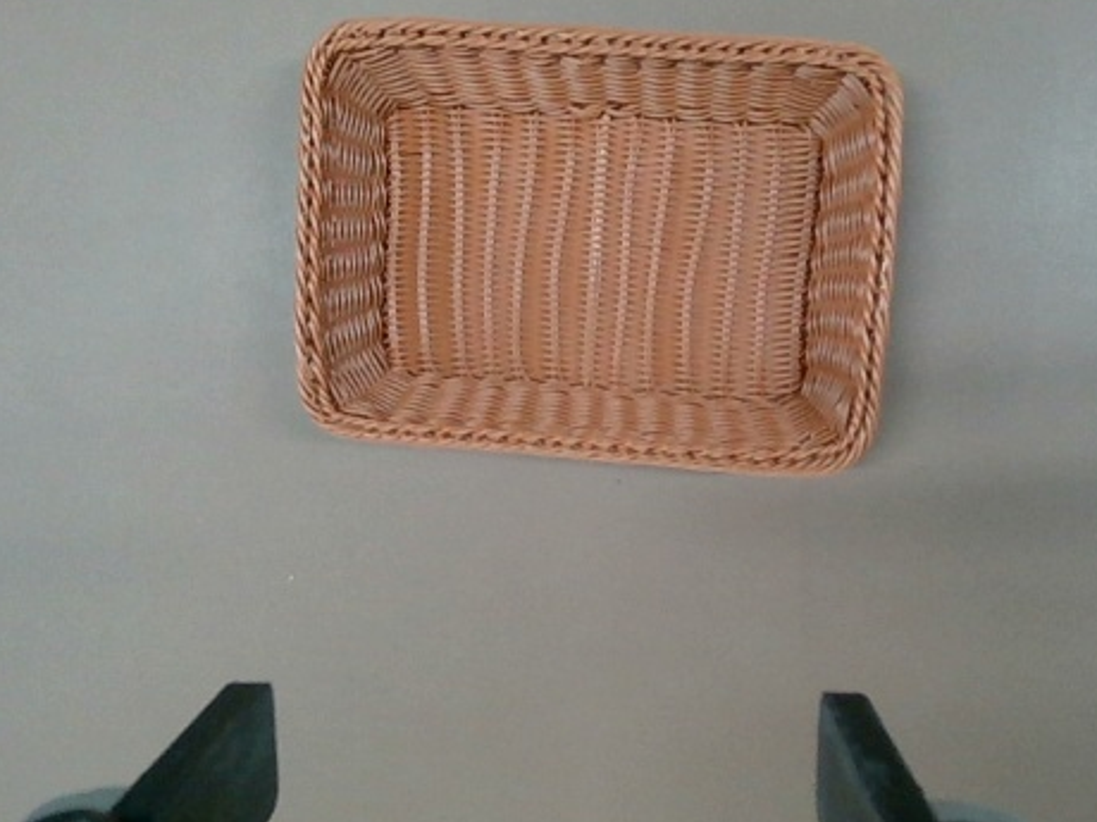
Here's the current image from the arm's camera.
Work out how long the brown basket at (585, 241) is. About 34.3 cm, I think.
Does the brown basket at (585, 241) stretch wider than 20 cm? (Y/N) Y
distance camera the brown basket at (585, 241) Around 58.9 cm.
